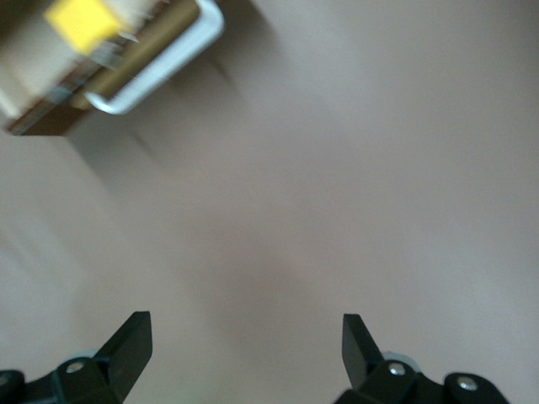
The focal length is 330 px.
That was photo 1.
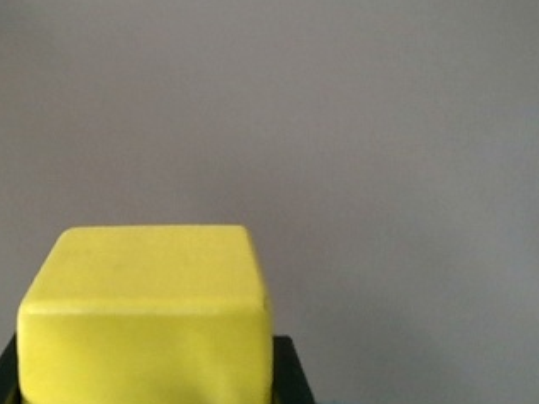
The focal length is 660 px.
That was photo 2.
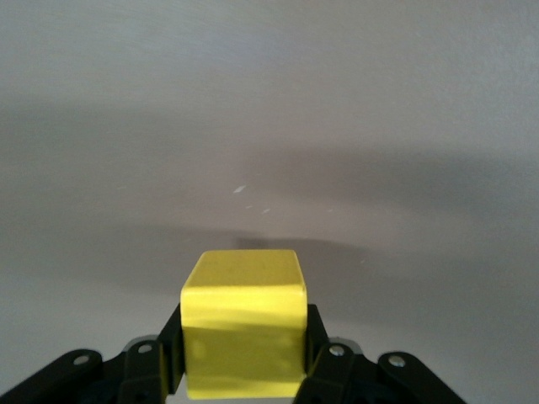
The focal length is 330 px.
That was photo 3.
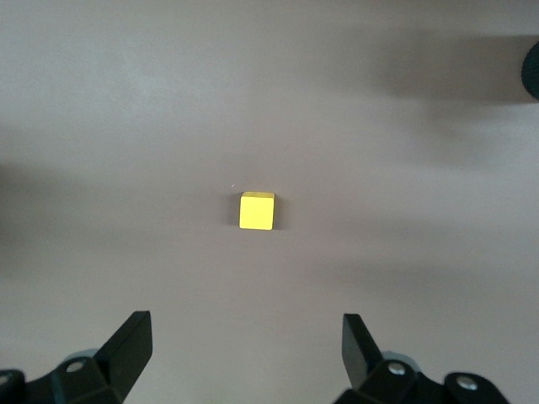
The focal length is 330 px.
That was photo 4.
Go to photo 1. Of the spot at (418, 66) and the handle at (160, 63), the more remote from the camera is the spot at (418, 66).
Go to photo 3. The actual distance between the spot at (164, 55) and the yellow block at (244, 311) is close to 14 cm.
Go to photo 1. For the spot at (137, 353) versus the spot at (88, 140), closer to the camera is the spot at (137, 353).
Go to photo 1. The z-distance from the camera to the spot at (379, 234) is 51 cm.
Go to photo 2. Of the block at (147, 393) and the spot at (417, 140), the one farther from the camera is the spot at (417, 140).
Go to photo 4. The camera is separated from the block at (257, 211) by 49 cm.
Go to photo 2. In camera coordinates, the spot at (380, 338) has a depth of 47 cm.
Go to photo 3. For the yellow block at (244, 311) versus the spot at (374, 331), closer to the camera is the yellow block at (244, 311).
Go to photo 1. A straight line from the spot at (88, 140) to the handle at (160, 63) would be 23 cm long.
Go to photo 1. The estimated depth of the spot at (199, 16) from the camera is 35 cm.
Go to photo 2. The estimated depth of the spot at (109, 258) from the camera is 15 cm.
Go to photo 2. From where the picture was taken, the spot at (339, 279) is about 46 cm away.
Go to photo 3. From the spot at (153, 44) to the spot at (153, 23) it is 1 cm.
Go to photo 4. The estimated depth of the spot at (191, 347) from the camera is 59 cm.
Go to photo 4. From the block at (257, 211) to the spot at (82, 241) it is 32 cm.
